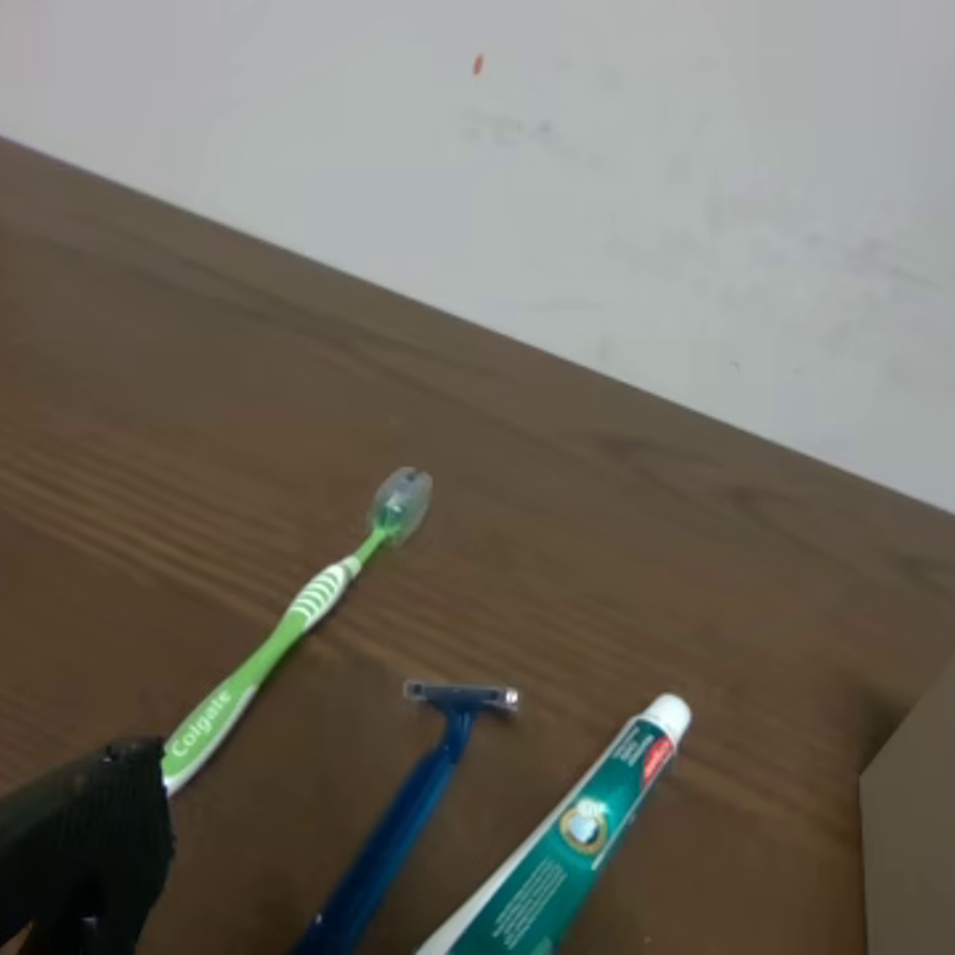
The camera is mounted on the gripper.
**Question:** Please report the up or down distance, in the wrist camera image, between the gripper's pointing line and the tube located at (515, 916). Tell me briefly.
**Answer:** Jog 151 mm down.

**Question:** Along the gripper's forward direction, how far do the fingertips have left to the tube located at (515, 916)? Tell me briefly.
**Answer:** Approximately 97 mm.

**Question:** How far away from the viewer does the green toothbrush located at (404, 494) sit? Tell me briefly.
**Answer:** I'd say 396 mm.

**Question:** For alignment with the tube located at (515, 916), would you move the gripper left or right? Tell me briefly.
**Answer:** Going by the photo, left.

**Question:** Which way should the end effector shift to line up with the green toothbrush located at (404, 494), left or right? Tell me briefly.
**Answer:** Left, that's it.

